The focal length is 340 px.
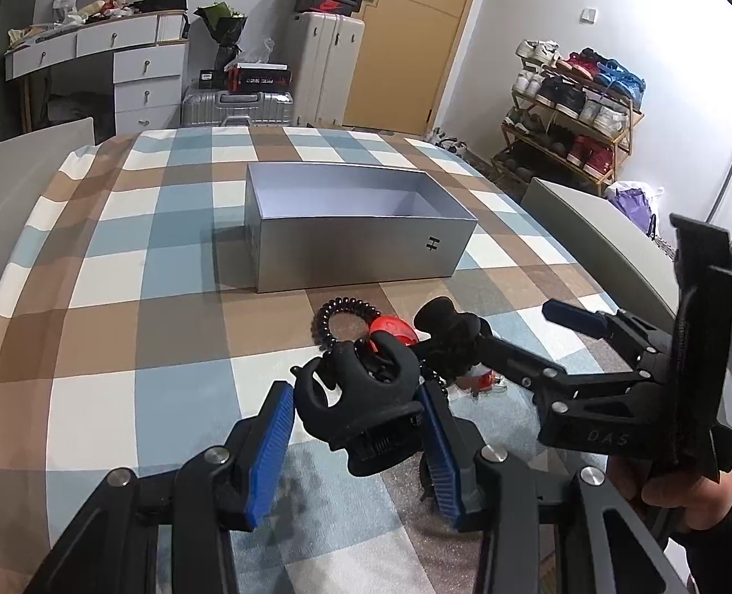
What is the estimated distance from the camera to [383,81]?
6.529 feet

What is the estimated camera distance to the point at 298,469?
0.525ft

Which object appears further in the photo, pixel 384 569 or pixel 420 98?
pixel 420 98

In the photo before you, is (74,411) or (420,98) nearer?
(74,411)

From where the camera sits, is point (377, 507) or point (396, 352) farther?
point (377, 507)

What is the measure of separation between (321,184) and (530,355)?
0.235m

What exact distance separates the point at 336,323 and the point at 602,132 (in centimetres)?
150.3

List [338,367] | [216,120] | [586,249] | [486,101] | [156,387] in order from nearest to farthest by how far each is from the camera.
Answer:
[338,367]
[156,387]
[586,249]
[216,120]
[486,101]

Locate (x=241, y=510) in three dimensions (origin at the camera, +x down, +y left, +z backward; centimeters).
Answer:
(4.5, 2.6, -5.8)

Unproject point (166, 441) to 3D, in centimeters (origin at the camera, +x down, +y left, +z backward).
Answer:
(7.7, 10.7, -14.8)

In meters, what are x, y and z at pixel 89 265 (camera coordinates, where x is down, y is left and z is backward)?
(-0.029, 0.234, -0.218)

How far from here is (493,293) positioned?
0.321 meters

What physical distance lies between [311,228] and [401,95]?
2364 mm

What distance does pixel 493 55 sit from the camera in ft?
5.737

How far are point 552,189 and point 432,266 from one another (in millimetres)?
396

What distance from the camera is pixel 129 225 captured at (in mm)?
268

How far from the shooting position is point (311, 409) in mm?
114

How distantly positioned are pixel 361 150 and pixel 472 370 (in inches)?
17.30

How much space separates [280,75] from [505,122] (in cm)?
112.6

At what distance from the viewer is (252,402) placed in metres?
0.182

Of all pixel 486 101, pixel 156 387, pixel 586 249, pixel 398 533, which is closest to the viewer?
pixel 398 533

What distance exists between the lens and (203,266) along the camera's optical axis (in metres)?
0.252

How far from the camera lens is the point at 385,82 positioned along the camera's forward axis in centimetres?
200.3
